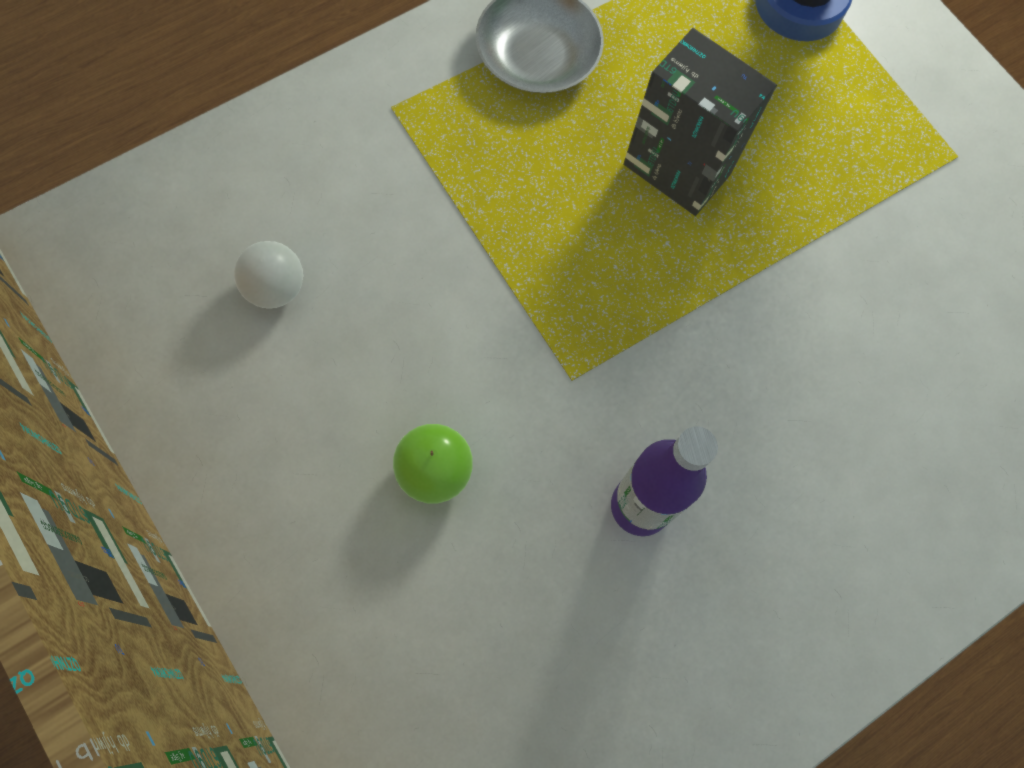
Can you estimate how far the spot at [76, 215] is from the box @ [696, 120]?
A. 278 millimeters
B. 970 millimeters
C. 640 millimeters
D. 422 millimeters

C

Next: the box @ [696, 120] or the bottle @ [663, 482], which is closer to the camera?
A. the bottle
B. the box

A

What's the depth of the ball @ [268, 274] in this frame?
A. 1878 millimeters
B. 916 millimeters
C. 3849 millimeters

B

